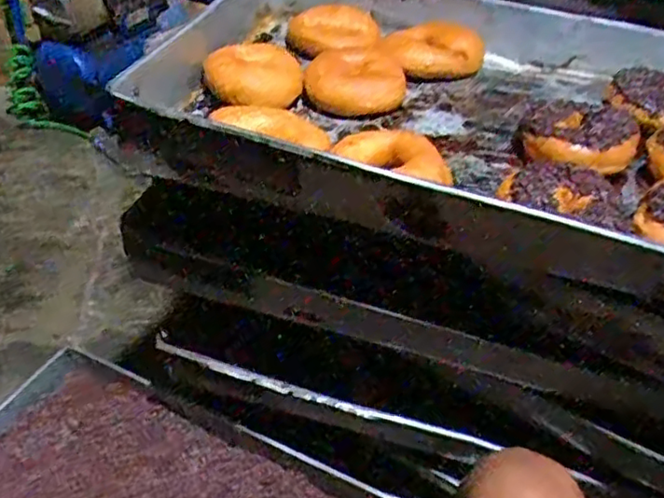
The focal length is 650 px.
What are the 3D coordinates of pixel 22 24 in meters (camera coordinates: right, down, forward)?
(-0.724, -0.525, 1.510)

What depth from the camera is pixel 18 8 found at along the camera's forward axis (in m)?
1.488

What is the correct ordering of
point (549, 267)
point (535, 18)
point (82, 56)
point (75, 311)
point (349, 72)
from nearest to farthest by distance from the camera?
point (549, 267)
point (349, 72)
point (535, 18)
point (75, 311)
point (82, 56)

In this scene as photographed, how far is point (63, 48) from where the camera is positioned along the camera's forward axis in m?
1.404

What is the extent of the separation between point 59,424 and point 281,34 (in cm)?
49.9

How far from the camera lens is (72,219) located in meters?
1.323

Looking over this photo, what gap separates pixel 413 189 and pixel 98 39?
3.942 ft

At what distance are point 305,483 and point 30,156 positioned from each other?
1130mm

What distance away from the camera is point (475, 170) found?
0.541m

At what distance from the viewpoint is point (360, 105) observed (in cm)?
60.6

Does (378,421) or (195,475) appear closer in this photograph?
(378,421)

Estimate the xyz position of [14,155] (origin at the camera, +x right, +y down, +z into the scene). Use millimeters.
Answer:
(-732, -216, 1487)

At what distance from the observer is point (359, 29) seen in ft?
2.281

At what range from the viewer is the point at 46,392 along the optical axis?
741mm

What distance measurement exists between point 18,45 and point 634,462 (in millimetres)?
1577

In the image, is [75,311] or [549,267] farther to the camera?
[75,311]

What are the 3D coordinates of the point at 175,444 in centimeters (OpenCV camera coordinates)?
(-17.5, 21.8, 72.1)

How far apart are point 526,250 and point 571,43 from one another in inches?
13.40

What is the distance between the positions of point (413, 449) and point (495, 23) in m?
0.453

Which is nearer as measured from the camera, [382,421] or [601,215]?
[601,215]

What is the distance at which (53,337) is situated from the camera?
1.109 m

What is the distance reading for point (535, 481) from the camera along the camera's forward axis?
508 mm

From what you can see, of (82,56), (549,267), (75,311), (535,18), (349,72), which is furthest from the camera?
(82,56)
